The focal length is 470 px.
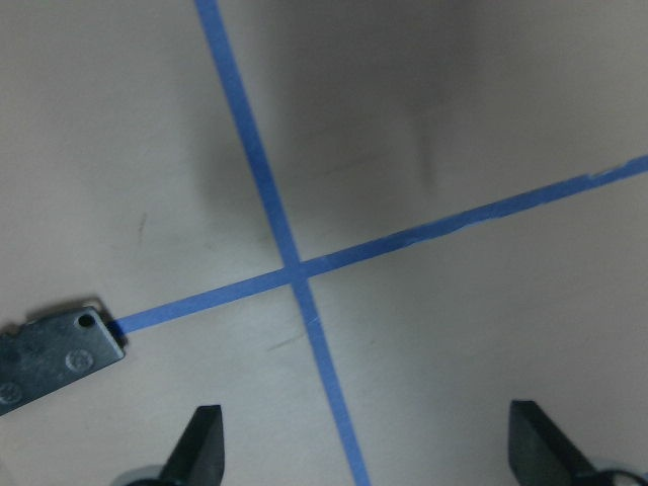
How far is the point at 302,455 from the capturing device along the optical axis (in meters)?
0.307

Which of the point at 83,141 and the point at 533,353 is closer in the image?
the point at 83,141

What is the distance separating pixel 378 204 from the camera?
26.0 centimetres

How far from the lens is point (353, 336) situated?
0.284 m

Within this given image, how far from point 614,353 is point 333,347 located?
0.188m

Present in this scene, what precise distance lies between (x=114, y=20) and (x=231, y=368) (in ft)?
0.636

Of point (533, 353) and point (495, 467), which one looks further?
point (495, 467)

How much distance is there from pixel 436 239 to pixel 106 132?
7.26 inches

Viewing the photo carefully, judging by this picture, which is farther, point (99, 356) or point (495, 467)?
point (495, 467)

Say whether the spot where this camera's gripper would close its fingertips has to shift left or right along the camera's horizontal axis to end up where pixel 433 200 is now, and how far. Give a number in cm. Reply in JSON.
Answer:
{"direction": "right", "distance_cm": 4.8}

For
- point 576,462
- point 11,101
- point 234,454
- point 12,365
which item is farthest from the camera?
point 234,454

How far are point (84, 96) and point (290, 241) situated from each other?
0.124 m

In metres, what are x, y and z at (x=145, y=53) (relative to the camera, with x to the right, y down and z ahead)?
(-0.087, -0.092, 0.224)

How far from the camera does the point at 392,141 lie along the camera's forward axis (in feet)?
0.821

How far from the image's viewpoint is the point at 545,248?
28.0cm

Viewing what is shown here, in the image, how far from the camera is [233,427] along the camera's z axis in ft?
0.967

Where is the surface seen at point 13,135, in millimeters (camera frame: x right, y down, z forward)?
(-153, -54, 229)

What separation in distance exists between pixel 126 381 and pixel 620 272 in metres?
0.307

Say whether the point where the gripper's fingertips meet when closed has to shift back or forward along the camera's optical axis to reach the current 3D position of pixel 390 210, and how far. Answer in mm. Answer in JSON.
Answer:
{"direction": "forward", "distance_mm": 102}

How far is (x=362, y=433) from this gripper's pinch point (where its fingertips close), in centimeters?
16.1

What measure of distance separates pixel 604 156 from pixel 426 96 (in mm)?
111

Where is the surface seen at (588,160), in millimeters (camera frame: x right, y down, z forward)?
(148, -48, 266)

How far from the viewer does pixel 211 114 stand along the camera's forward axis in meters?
0.236

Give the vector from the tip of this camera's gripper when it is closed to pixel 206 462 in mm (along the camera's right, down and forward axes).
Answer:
(-45, 1, -35)

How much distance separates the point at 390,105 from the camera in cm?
24.4

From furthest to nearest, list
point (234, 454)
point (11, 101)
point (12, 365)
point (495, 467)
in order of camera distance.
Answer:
point (495, 467) > point (234, 454) > point (12, 365) > point (11, 101)

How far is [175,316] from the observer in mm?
268
